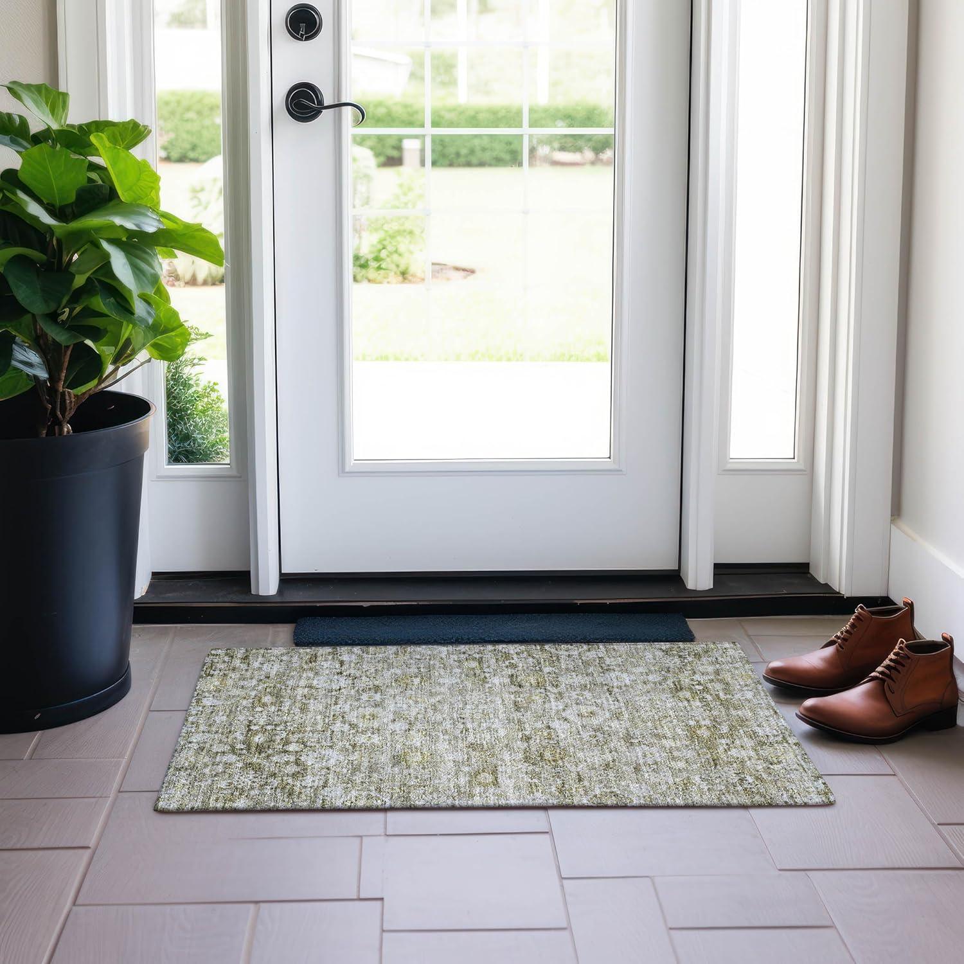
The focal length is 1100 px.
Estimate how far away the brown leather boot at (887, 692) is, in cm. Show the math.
Edge pixels: (797, 715), (956, 677)
True size ≈ 27.9 cm
Size in the image = √((956 − 797)² + (715 − 677)²) = 163 px
Depth = focal length × true size ÷ size in the image = 1100 × 27.9 ÷ 163 = 188.3 cm
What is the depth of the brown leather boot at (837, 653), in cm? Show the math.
Edge pixels: (779, 687), (912, 601)
True size ≈ 29.4 cm
Size in the image = √((912 − 779)² + (687 − 601)²) = 158 px
Depth = focal length × true size ÷ size in the image = 1100 × 29.4 ÷ 158 = 204.7 cm
